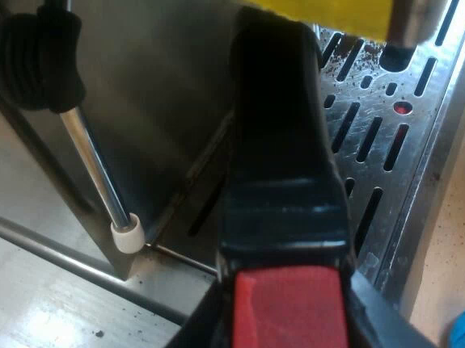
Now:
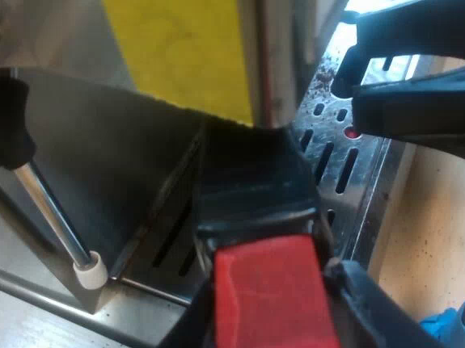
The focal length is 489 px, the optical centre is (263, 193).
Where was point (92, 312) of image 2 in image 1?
[124, 279]
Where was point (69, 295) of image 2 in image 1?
[101, 259]
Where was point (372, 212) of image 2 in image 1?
[422, 193]
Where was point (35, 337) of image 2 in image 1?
[64, 301]
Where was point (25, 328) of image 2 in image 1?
[53, 291]
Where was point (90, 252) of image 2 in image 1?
[130, 214]
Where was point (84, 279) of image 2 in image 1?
[121, 242]
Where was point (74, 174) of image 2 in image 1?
[118, 128]
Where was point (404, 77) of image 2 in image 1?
[459, 54]
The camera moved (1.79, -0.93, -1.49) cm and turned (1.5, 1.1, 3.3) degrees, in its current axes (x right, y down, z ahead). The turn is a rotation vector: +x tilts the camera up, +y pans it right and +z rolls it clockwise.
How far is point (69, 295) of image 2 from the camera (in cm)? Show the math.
In image 1: (101, 259)
Lens distortion: small
Corrected for the turn = (101, 259) rotated by (-1.5, -1.1, -3.3) degrees = (94, 282)
Disparity in x = 94 - 69 = 25 px
Pixels from centre = 94 - 263 = -169 px
Depth = (focal length × move right - pixels from centre × move ahead) / disparity = (489 × 1.79 - (-169) × (-1.49)) / 25 = (875.31 - 251.81) / 25 = 623.5 / 25 = 24.9 cm
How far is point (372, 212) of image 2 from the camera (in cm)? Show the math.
In image 1: (422, 193)
Lens distortion: small
Corrected for the turn = (422, 193) rotated by (-1.5, -1.1, -3.3) degrees = (412, 197)
Disparity in x = 412 - 372 = 40 px
Pixels from centre = 412 - 263 = 149 px
Depth = (focal length × move right - pixels from centre × move ahead) / disparity = (489 × 1.79 - 149 × (-1.49)) / 40 = (875.31 - (-222.01)) / 40 = 1097.32 / 40 = 27.4 cm
